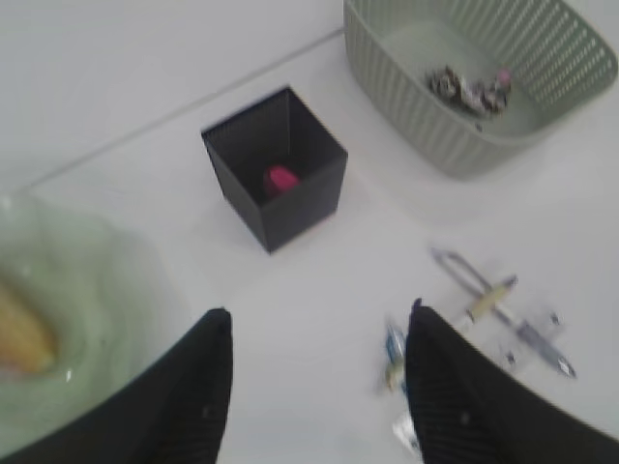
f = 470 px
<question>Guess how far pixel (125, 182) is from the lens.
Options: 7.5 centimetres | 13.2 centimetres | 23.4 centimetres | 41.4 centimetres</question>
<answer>41.4 centimetres</answer>
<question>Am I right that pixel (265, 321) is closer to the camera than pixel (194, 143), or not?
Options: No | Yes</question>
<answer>Yes</answer>
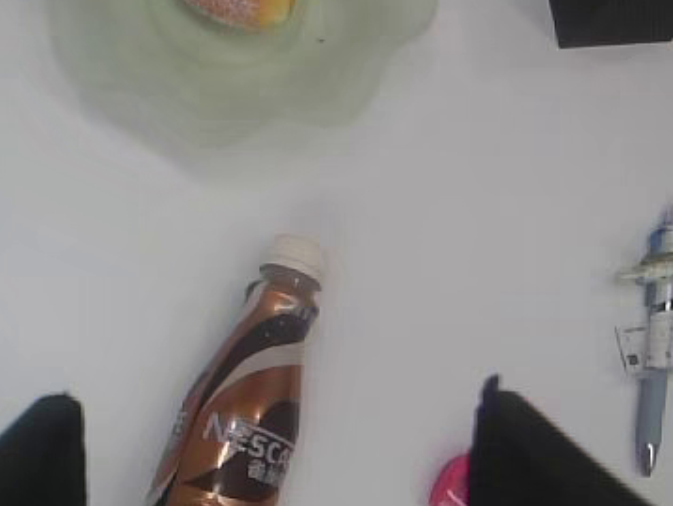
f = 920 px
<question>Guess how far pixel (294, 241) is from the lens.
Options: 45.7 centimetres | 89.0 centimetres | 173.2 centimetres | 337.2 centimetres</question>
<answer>45.7 centimetres</answer>
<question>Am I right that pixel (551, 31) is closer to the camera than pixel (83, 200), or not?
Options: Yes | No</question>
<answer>No</answer>
